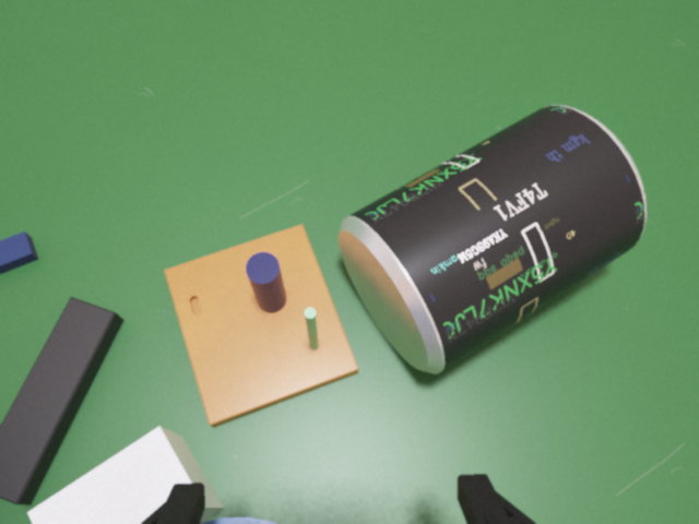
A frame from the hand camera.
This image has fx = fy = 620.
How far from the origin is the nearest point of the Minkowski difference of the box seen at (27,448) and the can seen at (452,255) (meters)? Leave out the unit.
0.103
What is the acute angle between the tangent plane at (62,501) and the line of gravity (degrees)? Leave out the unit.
90
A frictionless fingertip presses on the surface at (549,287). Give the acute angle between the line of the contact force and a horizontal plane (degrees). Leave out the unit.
23
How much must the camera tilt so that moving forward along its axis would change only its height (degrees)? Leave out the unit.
22
